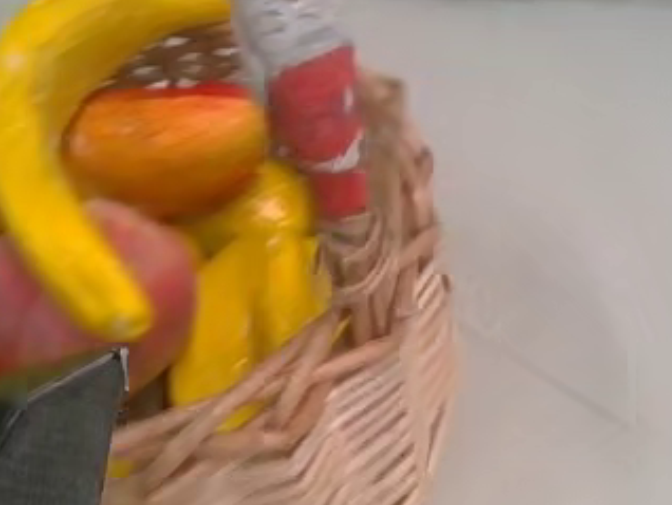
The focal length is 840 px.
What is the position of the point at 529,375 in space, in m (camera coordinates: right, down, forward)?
(0.072, 0.046, 0.307)

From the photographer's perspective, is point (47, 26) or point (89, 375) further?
point (47, 26)

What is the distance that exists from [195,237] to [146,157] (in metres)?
0.032

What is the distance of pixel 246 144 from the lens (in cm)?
27.5

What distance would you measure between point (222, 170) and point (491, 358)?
0.124m

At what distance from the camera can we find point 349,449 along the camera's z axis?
0.191m

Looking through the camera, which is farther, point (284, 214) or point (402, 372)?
point (284, 214)

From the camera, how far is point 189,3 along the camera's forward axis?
0.898 feet

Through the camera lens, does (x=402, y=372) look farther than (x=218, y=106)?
No

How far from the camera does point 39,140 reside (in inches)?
8.69

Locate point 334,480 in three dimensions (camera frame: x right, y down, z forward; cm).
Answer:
(0.0, 5.3, 19.2)

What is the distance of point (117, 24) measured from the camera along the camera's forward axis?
10.27 inches

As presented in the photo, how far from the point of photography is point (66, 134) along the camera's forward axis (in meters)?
0.258

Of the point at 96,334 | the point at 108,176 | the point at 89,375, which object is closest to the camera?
the point at 89,375

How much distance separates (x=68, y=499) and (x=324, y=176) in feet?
0.283

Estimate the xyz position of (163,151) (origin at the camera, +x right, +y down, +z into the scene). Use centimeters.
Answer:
(-5.3, -3.1, 26.4)

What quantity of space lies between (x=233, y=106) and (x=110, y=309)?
0.110 meters

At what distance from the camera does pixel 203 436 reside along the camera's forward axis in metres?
0.167

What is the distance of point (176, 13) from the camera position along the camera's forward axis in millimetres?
273

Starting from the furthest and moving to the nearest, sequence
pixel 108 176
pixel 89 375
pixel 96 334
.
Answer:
pixel 108 176 → pixel 96 334 → pixel 89 375

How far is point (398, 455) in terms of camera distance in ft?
0.691

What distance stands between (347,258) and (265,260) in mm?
98

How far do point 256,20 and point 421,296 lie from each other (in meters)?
0.079
